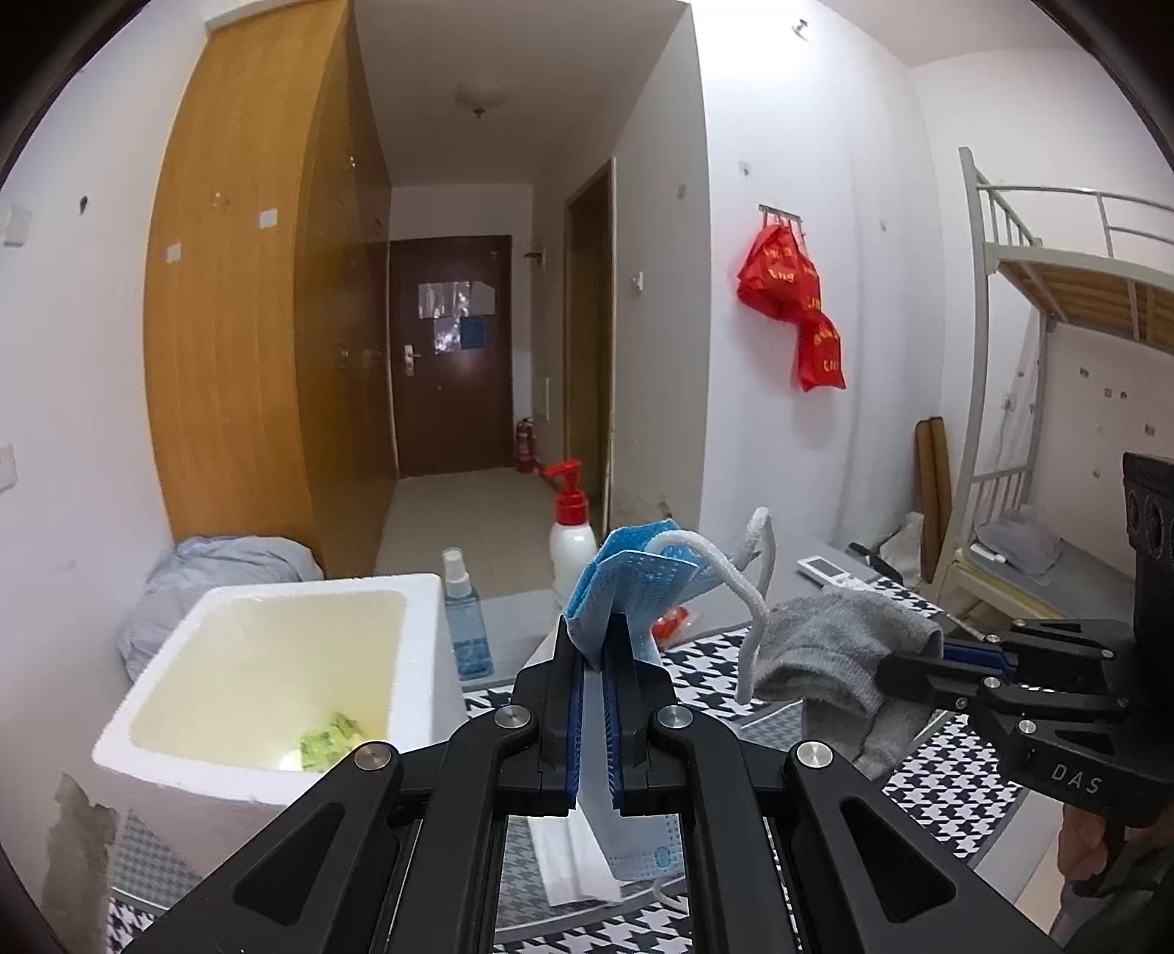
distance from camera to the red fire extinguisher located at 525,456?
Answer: roughly 3.749 m
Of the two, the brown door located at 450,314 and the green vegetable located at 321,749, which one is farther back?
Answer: the brown door
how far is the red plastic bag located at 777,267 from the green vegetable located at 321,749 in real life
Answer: roughly 1.548 m
